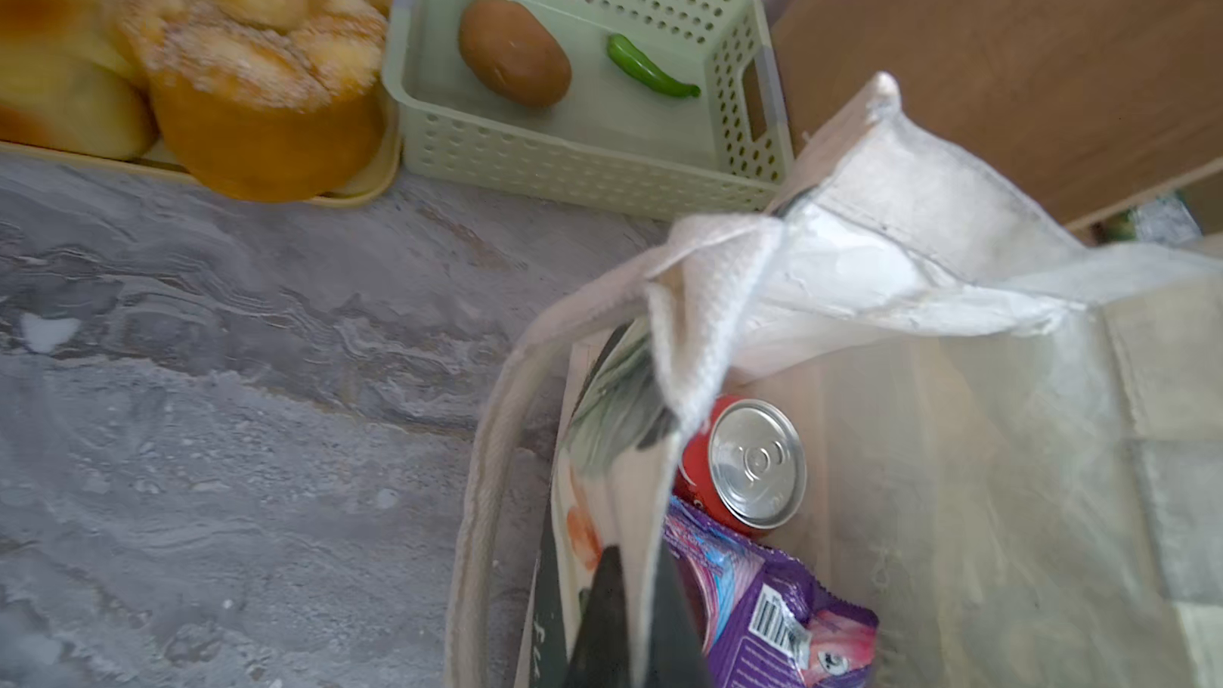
Q1. If the robot exchanged the positions of the potato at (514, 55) and the crinkled purple snack packet at (786, 638), would the crinkled purple snack packet at (786, 638) appear on the left or right of the potato?
A1. Left.

Q2. In a Cartesian frame with y pointing up over the image, would subtracting the y of the crinkled purple snack packet at (786, 638) from the y of the green pepper at (630, 59) give a positive or negative number?
A2. Positive.

Q3. Slicing the image top to bottom at a point between the potato and the crinkled purple snack packet at (786, 638), would the crinkled purple snack packet at (786, 638) be in the left or right half?
A3. Right.

Q4. If a banner gradually covered the image from the top down, which of the crinkled purple snack packet at (786, 638) or the potato would be hidden first?
A4. The potato.

Q5. Which would a lidar pulse from the camera bounce back from later: the potato or the crinkled purple snack packet at (786, 638)?
A5. The potato.

Q6. Suppose a cable pulls the crinkled purple snack packet at (786, 638) and the potato toward the lens at the same speed. Does the crinkled purple snack packet at (786, 638) arrive first?
A6. Yes.

